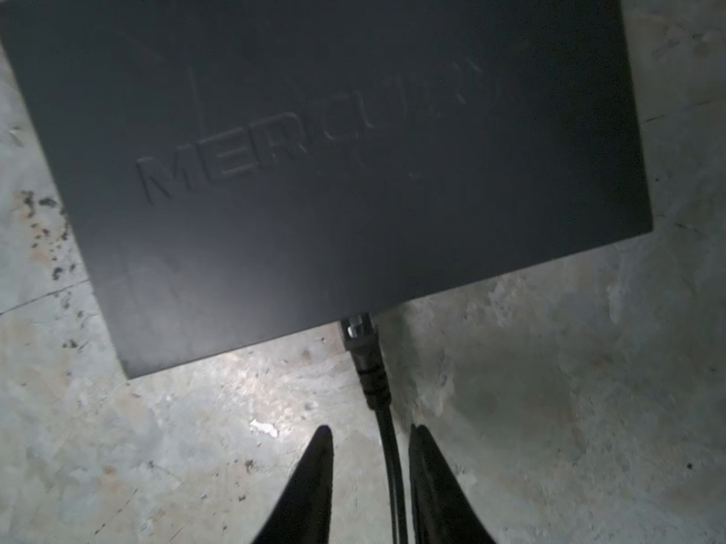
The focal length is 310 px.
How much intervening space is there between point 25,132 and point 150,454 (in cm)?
12.1

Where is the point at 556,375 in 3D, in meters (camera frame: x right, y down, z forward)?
(0.074, 0.037, 0.115)

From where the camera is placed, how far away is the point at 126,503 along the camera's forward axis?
0.427 feet

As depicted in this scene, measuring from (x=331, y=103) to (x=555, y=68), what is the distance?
0.195 feet

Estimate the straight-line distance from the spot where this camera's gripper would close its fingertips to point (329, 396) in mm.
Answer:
29

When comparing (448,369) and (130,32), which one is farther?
(448,369)

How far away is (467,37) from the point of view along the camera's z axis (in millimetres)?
79

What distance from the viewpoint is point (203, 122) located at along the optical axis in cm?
8.4

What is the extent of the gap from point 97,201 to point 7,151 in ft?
0.200

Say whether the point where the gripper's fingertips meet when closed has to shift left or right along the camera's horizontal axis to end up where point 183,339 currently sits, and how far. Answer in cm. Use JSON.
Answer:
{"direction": "left", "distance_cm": 5.4}

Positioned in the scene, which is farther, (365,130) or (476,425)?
(476,425)

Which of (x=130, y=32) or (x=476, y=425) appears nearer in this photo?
(x=130, y=32)

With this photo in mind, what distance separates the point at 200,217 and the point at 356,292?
4.8cm

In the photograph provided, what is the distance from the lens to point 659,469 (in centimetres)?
11.9

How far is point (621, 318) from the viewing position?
111mm

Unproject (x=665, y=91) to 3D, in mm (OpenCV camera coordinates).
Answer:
(103, -58, 100)

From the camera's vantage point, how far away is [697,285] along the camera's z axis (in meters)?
0.109

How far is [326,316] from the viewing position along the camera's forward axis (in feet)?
0.293

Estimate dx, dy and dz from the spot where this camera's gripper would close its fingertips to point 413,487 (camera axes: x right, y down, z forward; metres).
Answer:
(0.010, -0.004, -0.026)

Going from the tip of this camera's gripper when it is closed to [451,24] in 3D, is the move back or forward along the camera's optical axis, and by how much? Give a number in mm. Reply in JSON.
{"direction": "back", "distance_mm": 17}

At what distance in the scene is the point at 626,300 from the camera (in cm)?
11.0

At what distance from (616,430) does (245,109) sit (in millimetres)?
167

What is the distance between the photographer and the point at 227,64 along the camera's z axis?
0.082 meters

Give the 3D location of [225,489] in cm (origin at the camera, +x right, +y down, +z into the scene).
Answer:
(-5.6, 8.3, 12.7)
